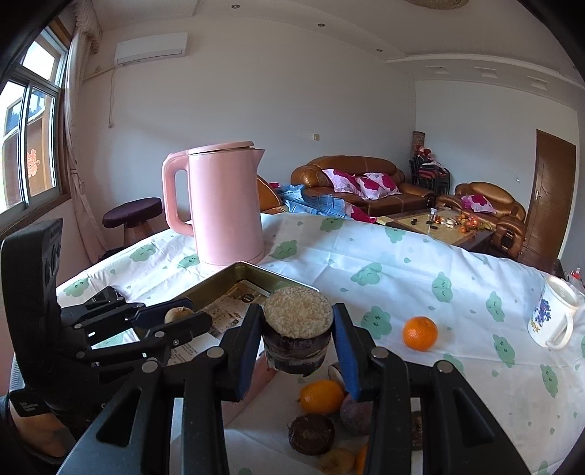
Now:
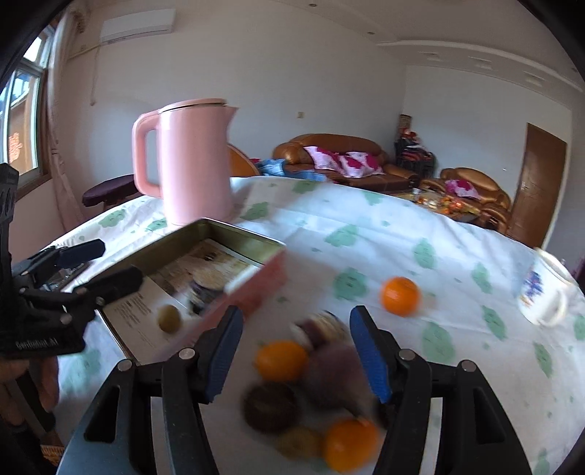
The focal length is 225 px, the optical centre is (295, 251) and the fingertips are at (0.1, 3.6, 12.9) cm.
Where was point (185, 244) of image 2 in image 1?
[223, 285]
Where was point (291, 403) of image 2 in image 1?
[330, 430]
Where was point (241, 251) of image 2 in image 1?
[276, 293]
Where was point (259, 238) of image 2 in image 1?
[294, 283]
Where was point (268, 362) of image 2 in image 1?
[309, 397]
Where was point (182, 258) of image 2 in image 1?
[220, 299]
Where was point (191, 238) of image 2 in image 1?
[229, 279]
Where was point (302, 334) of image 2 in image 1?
[338, 374]
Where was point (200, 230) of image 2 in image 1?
[237, 272]
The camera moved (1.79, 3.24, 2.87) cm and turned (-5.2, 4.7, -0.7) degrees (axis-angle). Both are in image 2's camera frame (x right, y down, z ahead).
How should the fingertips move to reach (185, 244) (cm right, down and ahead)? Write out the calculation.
In image 1: (223, 285)
Lens distortion: too large to triangulate
Depth by eye ≈ 29.5 cm
Right of the camera ≈ -15.7 cm
Down from the camera ≈ -1.1 cm
From the fingertips = (right, down, depth) - fingertips = (-15.7, -1.1, 29.5) - (0.1, 3.6, 12.9) = (-15.8, -4.7, 16.6) cm
If I closed now, would that point be between the fingertips? no
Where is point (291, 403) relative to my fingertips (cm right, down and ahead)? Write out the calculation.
In image 1: (330, 430)
Lens distortion: too large to triangulate
Depth by eye ≈ 12.7 cm
Right of the camera ≈ -0.2 cm
Down from the camera ≈ 10.3 cm
From the fingertips = (right, down, depth) - fingertips = (-0.2, 10.3, 12.7) - (0.1, 3.6, 12.9) = (-0.3, 6.7, -0.2) cm
If I closed now, would that point be between the fingertips? no
